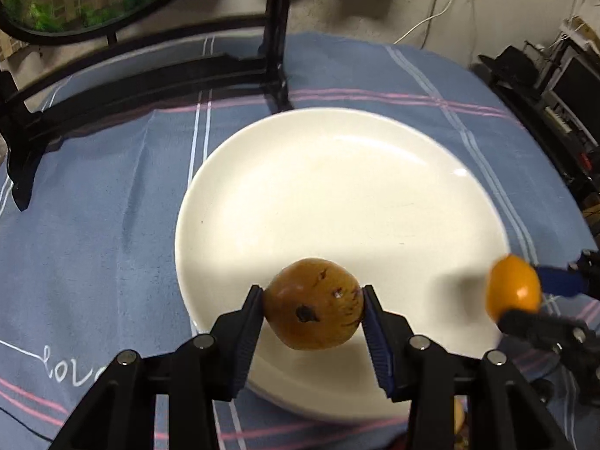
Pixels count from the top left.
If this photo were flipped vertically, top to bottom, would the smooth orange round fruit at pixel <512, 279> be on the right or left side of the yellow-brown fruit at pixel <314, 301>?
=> right
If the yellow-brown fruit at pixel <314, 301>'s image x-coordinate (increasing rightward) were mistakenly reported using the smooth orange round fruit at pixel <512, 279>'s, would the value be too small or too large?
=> too large
